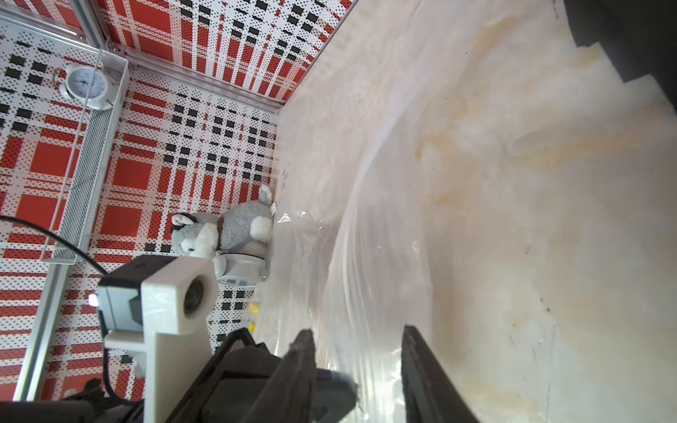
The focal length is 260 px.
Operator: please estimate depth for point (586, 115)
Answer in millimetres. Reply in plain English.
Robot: Point (586, 115) appears at a camera distance of 139 mm.
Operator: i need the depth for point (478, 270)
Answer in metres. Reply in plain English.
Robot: Point (478, 270) appears at a camera distance of 0.185 m.
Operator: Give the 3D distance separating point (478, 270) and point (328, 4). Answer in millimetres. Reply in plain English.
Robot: The actual distance between point (478, 270) and point (328, 4) is close to 570 mm.
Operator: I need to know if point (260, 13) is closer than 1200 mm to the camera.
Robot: Yes
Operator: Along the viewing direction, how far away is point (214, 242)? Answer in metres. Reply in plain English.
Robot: The distance between the lens and point (214, 242) is 0.645 m.
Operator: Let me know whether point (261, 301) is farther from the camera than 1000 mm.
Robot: No
